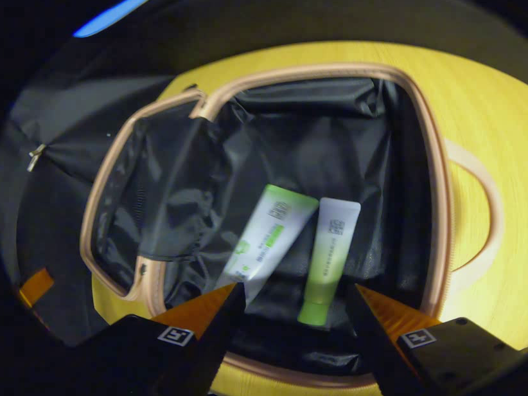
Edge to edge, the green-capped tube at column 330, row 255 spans 1.1 inches.
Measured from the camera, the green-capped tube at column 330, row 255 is 6.2 inches away.
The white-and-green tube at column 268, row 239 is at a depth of 6.8 inches.
